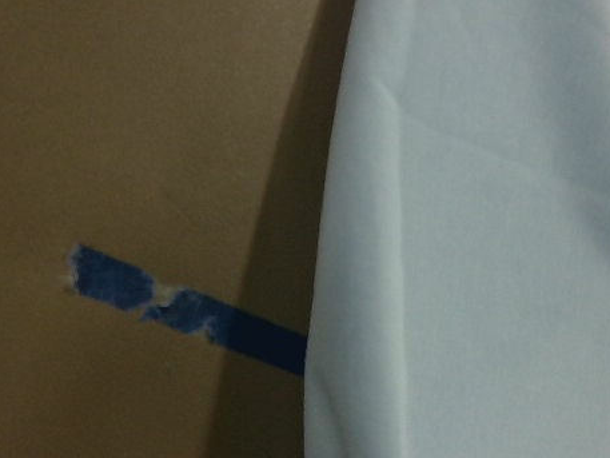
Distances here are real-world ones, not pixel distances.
As the crow flies, the spot at 525,104 to the spot at 453,26 is 3 centimeters.
In this image, the depth of the spot at 447,64 is roughly 17 centimeters.
The spot at 525,104 is at a depth of 19 centimeters.
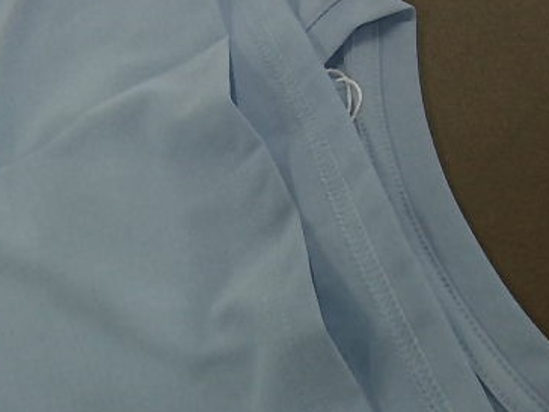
As the crow flies, the spot at 3,359 to the spot at 433,53 is 23 centimeters.
In this image, the depth of the spot at 433,53 is roughly 27 centimeters.
The spot at 528,127 is at a depth of 25 centimeters.
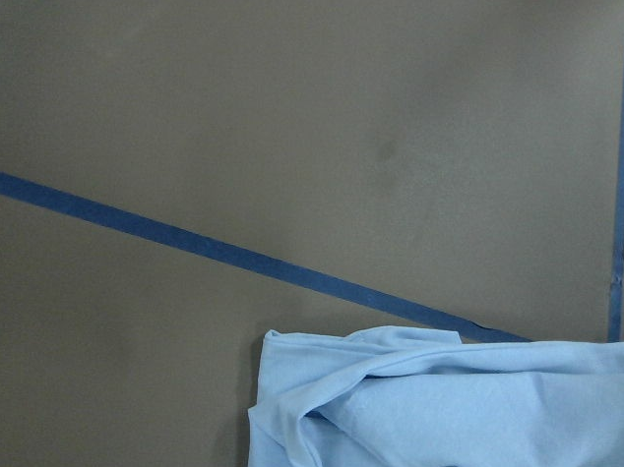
As the crow flies, the spot at 581,281 to the spot at 117,92 is 29 centimeters.
In this image, the depth of the spot at 581,281 is roughly 29 centimeters.
The spot at 271,286 is at a depth of 23 centimeters.
